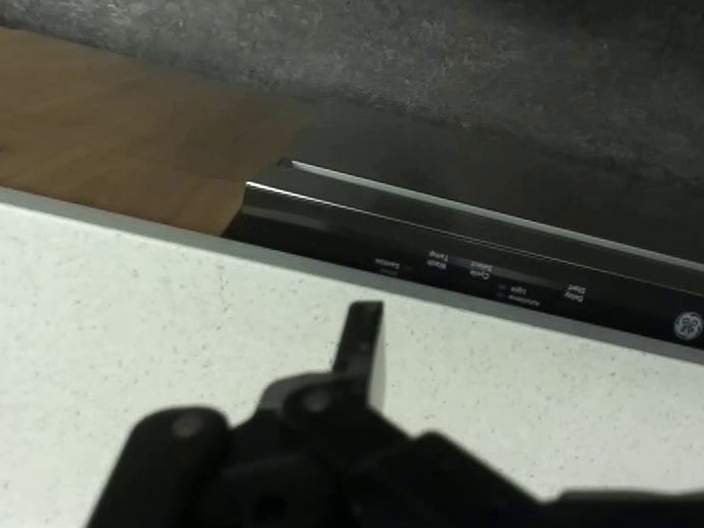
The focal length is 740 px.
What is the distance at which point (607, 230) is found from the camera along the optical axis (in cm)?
65.2

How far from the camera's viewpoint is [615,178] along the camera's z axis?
1.356 meters

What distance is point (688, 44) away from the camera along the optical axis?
1266 mm

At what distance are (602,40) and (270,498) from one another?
4.345ft

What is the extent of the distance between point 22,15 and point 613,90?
3.482ft

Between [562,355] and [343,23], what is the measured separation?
1.005m

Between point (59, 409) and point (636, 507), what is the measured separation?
1.465ft

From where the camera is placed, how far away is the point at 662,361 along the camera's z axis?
17.47 inches

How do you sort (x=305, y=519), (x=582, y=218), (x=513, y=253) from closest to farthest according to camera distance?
1. (x=305, y=519)
2. (x=513, y=253)
3. (x=582, y=218)

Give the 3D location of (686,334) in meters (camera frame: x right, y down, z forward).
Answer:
(0.234, 0.050, 0.500)

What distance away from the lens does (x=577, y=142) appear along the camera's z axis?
1341 millimetres

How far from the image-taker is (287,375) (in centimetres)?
46.1

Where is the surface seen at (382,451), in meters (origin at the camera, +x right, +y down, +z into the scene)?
(0.004, 0.025, 0.098)

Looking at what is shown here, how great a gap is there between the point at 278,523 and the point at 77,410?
39.6 cm

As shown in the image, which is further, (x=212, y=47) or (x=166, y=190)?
(x=212, y=47)

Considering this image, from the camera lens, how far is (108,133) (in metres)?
0.700

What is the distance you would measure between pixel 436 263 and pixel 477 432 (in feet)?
0.379

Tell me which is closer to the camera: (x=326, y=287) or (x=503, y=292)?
(x=326, y=287)

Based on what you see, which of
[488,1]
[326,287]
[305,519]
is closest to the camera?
[305,519]

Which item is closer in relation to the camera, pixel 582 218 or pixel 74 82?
pixel 582 218

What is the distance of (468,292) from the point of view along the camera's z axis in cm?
50.5

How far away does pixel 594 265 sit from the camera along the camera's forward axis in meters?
0.509

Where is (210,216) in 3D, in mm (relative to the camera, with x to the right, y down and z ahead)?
(-95, -32, 518)
